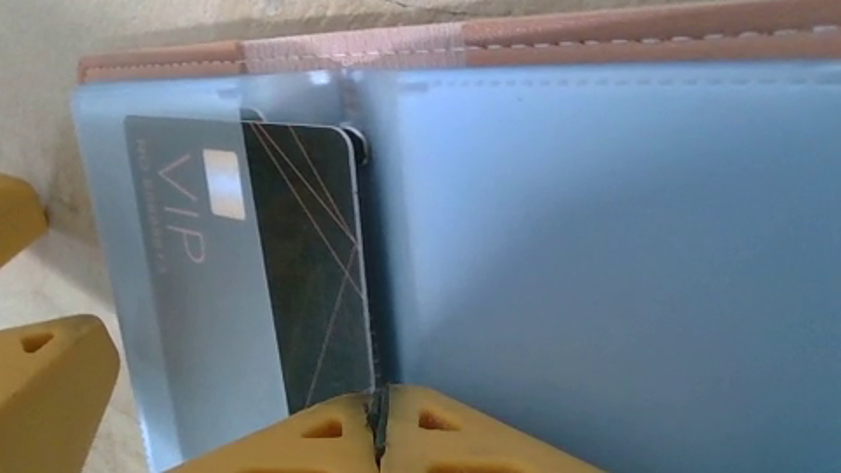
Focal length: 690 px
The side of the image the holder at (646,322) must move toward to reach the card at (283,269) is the left.
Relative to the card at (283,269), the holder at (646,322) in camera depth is closer.
